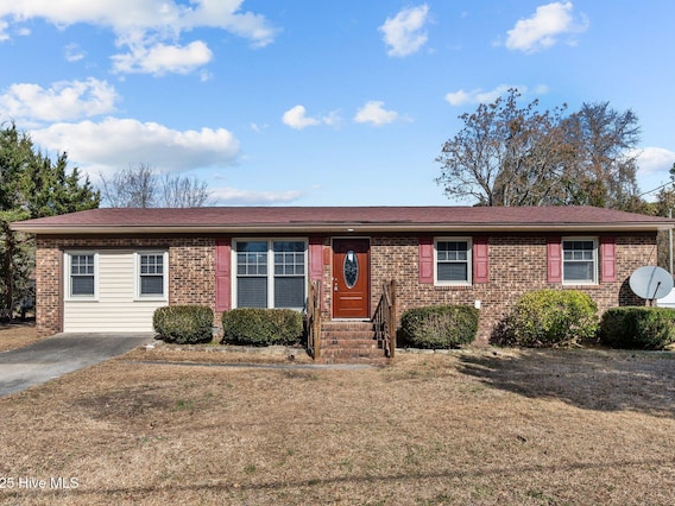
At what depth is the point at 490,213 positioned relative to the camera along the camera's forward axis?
41.6 ft

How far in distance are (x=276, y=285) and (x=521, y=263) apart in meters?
5.98

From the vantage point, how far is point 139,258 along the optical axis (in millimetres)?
11599

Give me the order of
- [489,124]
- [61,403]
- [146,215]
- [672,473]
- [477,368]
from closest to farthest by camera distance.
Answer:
1. [672,473]
2. [61,403]
3. [477,368]
4. [146,215]
5. [489,124]

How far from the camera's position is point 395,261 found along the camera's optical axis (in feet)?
37.4

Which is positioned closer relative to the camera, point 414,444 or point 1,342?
point 414,444

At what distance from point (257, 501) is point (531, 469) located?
234cm

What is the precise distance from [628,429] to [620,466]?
1207 millimetres

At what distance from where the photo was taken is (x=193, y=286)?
11452 mm

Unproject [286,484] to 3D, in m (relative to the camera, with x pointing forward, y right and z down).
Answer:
(3.86, -0.41, 1.88)

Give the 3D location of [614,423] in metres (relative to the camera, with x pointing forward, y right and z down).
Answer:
(5.34, 3.18, 1.96)

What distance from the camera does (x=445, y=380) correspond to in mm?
7548

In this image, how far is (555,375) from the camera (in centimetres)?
781

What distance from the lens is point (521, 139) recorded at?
27.2m

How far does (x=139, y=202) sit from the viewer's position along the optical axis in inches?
1342

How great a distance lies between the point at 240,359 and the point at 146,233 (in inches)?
170

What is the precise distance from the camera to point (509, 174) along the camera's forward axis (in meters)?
27.4

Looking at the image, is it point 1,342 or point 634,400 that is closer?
point 634,400

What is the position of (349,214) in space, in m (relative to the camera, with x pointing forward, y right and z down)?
(12.79, 0.34, -1.04)

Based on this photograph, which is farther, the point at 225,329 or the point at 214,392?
the point at 225,329

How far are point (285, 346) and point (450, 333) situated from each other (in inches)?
141

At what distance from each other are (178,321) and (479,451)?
24.8ft

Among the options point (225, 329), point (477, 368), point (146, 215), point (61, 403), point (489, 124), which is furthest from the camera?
point (489, 124)
